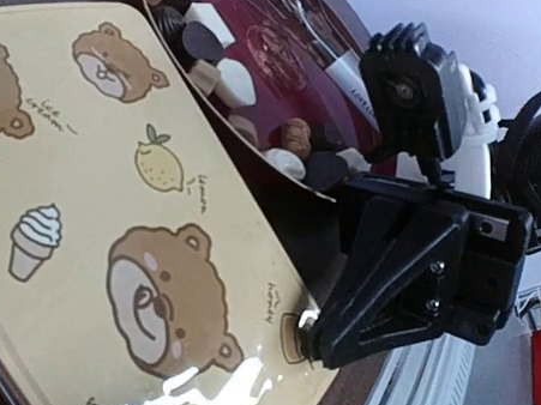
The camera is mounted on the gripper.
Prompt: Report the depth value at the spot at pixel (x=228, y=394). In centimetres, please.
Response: About 12.1 cm.

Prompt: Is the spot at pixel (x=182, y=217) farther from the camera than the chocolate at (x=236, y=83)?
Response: no

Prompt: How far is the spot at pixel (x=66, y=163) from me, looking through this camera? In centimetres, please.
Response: 11.3 cm.

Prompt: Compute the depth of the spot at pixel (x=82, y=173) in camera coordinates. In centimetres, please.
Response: The depth is 11.6 cm.

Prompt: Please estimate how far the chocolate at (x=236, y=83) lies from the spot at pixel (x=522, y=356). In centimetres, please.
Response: Close to 64.5 cm.

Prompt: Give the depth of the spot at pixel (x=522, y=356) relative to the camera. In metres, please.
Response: Roughly 0.564 m from the viewpoint.

